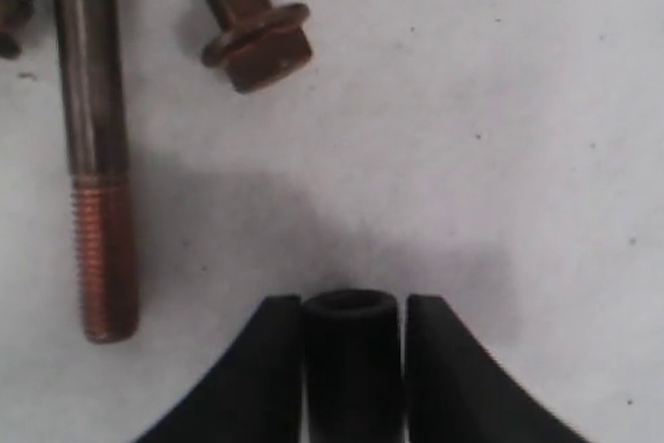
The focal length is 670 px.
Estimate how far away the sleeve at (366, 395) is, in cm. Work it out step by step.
Real span: about 1.6 cm
Edges: (307, 400), (404, 393)
Span in pixels = sqrt((404 - 307)^2 + (400 - 393)^2) = 97 px
Distance = focal length * real span / span in pixels = 670 * 1.6 / 97 = 11.1 cm
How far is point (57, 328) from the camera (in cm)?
11.0
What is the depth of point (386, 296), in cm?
11.6
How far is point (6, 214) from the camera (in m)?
0.107
